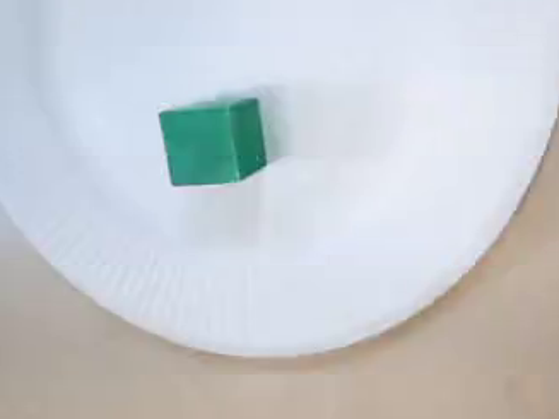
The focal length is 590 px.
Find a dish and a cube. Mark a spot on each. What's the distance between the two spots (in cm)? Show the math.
Dish: at (400, 5), depth: about 16.3 cm
Cube: at (212, 144), depth: about 17.4 cm
Gap in the image plane: about 6.3 cm
Depth gap = 17.4 - 16.3 = 1.1 cm
Straight-line distance = sqrt(gap in the image plane^2 + depth gap^2) = sqrt(6.3^2 + 1.1^2) = 6.4 cm
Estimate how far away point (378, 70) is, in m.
0.170
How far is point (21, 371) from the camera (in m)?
0.248
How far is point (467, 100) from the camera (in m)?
0.163
